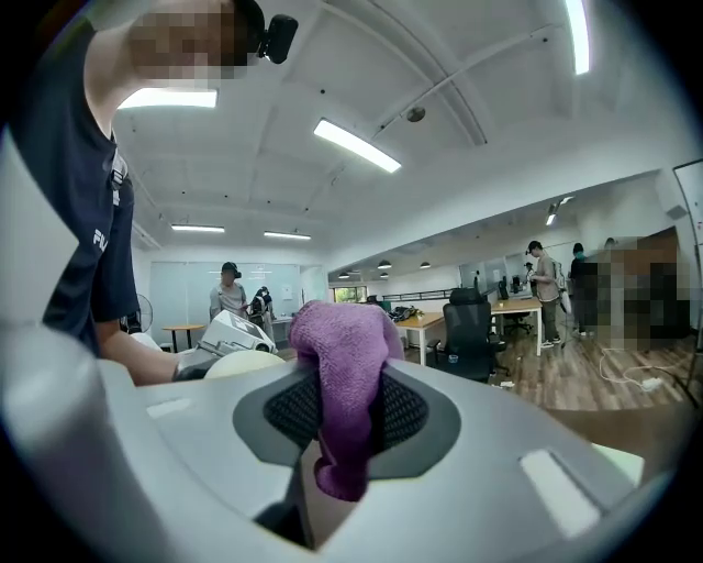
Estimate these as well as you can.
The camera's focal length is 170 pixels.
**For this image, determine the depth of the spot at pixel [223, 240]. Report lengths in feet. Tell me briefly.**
The spot at pixel [223, 240] appears at a camera distance of 13.1 feet.

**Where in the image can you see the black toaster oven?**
I can't see the black toaster oven here.

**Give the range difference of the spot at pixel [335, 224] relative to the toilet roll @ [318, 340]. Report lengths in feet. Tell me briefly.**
I don't see the toilet roll anywhere in the frame.

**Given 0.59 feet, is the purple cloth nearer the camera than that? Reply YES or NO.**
YES

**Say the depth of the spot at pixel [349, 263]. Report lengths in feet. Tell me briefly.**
In this image, the depth of the spot at pixel [349, 263] is roughly 15.9 feet.

